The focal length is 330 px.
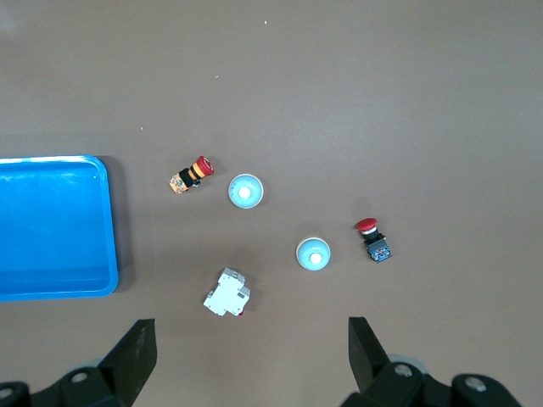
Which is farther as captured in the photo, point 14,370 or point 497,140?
point 14,370

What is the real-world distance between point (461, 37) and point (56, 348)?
0.970 m

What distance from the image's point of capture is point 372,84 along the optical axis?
58.8 cm

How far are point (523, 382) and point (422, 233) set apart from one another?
1.245 feet

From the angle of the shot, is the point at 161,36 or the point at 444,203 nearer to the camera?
the point at 161,36

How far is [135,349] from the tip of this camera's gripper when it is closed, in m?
0.057

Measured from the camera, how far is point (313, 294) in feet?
2.097

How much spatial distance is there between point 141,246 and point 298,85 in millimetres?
420

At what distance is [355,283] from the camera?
636 mm

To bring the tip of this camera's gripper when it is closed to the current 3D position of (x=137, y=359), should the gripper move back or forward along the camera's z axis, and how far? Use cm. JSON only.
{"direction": "back", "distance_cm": 3.5}

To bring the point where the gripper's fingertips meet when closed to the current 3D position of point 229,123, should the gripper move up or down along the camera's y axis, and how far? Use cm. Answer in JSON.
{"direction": "up", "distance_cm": 20.8}

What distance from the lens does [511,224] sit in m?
0.620

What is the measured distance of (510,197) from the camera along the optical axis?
2.012 ft

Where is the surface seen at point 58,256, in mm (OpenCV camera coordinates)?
(-416, 100, 628)

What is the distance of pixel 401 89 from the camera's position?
1.933ft

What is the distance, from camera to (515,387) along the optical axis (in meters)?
0.661

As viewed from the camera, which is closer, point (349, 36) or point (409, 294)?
point (349, 36)

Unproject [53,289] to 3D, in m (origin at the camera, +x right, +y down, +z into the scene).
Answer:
(-0.416, 0.160, 0.614)

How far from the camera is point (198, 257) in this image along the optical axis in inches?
24.79

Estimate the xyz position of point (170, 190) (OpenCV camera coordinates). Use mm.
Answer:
(-193, -27, 613)

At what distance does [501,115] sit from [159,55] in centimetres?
63.0

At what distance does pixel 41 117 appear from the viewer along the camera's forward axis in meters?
0.596

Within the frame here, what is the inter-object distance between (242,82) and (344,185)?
26.3 centimetres

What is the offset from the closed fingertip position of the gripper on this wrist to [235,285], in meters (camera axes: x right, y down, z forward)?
(-0.059, 0.088, 0.437)

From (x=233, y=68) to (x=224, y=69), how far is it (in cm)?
1.7
